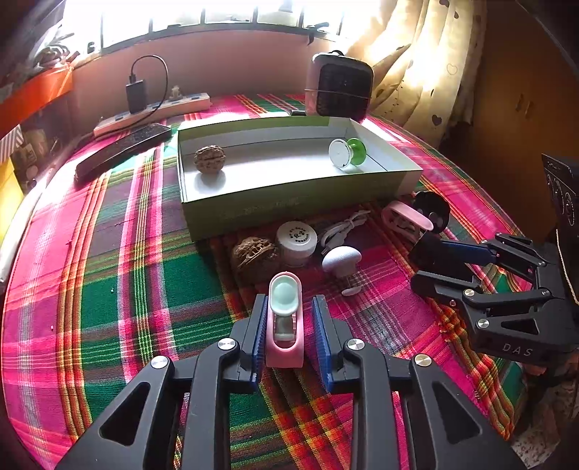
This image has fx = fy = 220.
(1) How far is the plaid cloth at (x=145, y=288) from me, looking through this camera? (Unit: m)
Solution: 0.124 meters
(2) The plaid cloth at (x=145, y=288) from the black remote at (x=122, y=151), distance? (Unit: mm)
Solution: 224 millimeters
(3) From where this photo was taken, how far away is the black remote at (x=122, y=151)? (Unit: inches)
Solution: 8.6 inches
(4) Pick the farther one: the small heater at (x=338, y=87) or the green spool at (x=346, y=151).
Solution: the small heater
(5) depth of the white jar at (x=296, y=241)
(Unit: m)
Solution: 0.140 meters
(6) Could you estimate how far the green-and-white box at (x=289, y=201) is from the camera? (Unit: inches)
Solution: 6.3 inches
